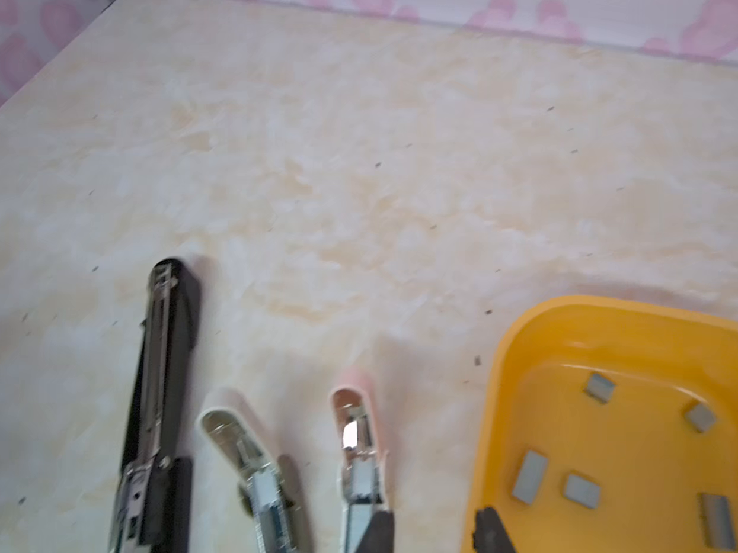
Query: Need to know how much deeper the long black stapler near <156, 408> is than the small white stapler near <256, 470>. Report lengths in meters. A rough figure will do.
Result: 0.04 metres
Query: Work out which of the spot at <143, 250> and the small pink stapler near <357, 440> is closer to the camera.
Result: The small pink stapler near <357, 440>
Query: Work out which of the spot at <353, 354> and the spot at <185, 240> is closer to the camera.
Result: The spot at <353, 354>
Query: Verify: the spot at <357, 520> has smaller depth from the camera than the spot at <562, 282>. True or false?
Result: True
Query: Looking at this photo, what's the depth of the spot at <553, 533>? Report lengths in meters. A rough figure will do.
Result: 0.20 metres
